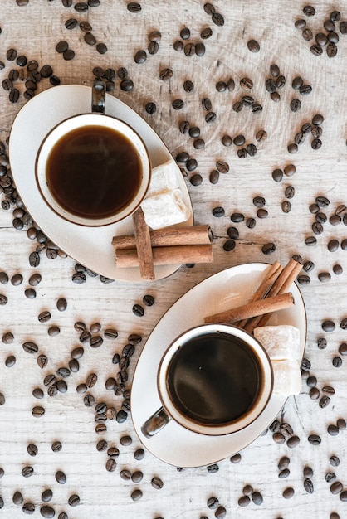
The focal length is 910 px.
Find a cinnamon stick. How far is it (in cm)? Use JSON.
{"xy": [169, 237], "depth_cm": 68.8}
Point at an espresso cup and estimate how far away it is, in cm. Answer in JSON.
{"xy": [94, 166], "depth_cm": 66.7}
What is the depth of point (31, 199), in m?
0.692
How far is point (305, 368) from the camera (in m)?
0.723
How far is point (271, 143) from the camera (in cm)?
72.5
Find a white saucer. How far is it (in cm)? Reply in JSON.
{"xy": [176, 324], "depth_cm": 69.5}
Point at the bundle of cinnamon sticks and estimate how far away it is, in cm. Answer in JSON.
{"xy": [162, 246], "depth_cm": 69.5}
